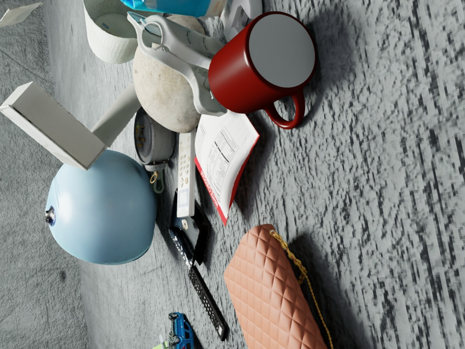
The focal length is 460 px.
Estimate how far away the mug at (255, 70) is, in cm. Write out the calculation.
Endpoints: (279, 11), (279, 126)
True size ≈ 11.0 cm
Size in pixels = 126 - 11 = 115 px
Depth = focal length × true size / size in pixels = 460 × 11.0 / 115 = 44.0 cm
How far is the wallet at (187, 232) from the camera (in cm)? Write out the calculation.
Endpoints: (197, 203), (187, 265)
True size ≈ 10.2 cm
Size in pixels = √((197 - 187)² + (265 - 203)²) = 63 px
Depth = focal length × true size / size in pixels = 460 × 10.2 / 63 = 74.5 cm
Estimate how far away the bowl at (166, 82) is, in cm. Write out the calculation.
Endpoints: (175, 15), (169, 130)
True size ≈ 17.1 cm
Size in pixels = √((175 - 169)² + (130 - 15)²) = 115 px
Depth = focal length × true size / size in pixels = 460 × 17.1 / 115 = 68.4 cm
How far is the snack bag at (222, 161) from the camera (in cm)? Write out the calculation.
Endpoints: (231, 111), (224, 225)
True size ≈ 14.4 cm
Size in pixels = √((231 - 224)² + (225 - 111)²) = 114 px
Depth = focal length × true size / size in pixels = 460 × 14.4 / 114 = 58.1 cm
